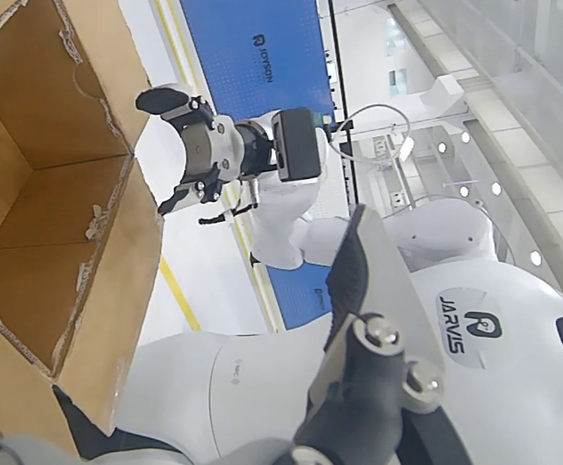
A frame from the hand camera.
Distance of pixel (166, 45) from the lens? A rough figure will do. ~113in
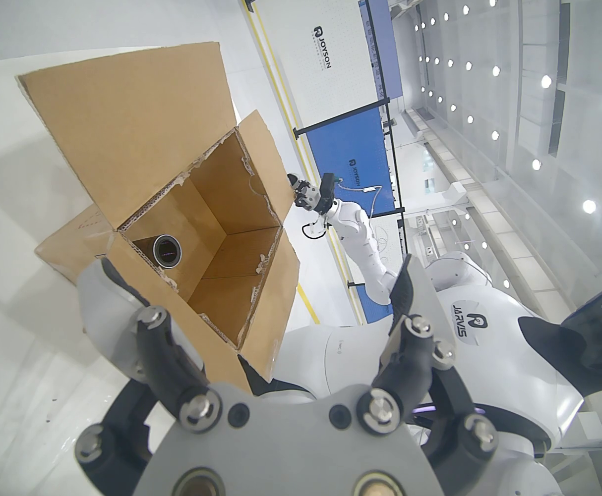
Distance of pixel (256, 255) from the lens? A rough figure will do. ~19in
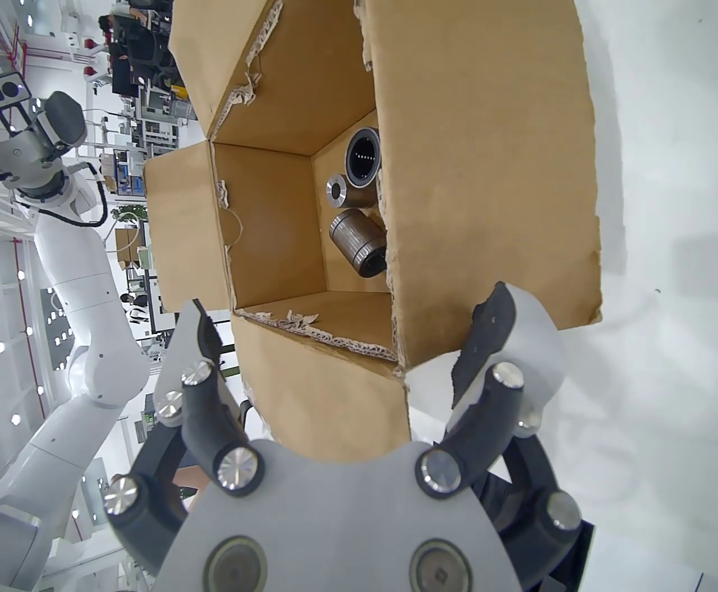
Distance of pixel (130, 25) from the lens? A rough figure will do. ~112in
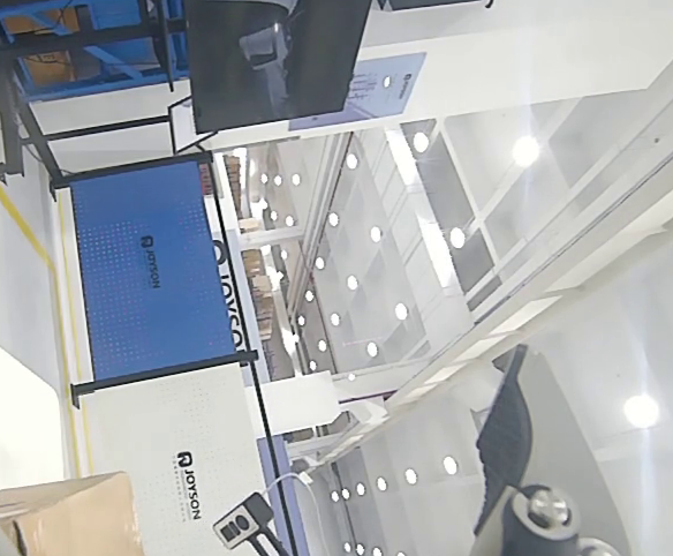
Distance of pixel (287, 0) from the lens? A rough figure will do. ~93in
